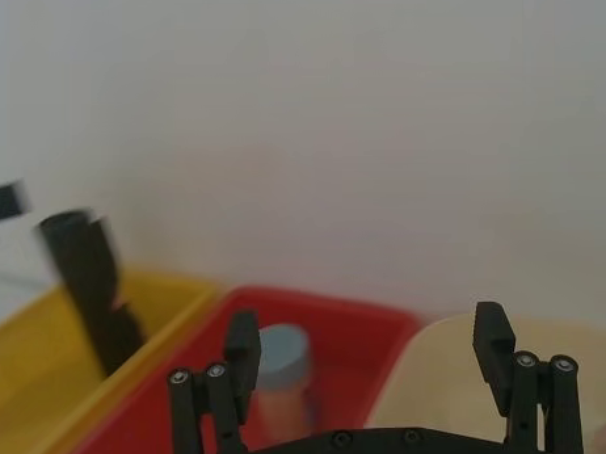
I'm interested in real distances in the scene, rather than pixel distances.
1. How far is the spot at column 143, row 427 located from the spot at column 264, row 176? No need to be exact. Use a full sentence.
The spot at column 143, row 427 and the spot at column 264, row 176 sit about 9 inches from each other.
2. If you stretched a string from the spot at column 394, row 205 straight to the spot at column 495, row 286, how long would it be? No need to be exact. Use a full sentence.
The distance from the spot at column 394, row 205 to the spot at column 495, row 286 is 4 inches.
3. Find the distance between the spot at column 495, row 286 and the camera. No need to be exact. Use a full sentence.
The spot at column 495, row 286 appears at a camera distance of 15 inches.
